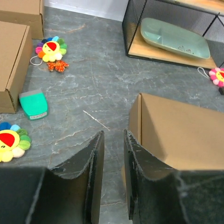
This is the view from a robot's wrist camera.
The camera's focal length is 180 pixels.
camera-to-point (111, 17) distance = 59.5 centimeters
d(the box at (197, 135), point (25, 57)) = 34.6 centimeters
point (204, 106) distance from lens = 46.0 centimeters
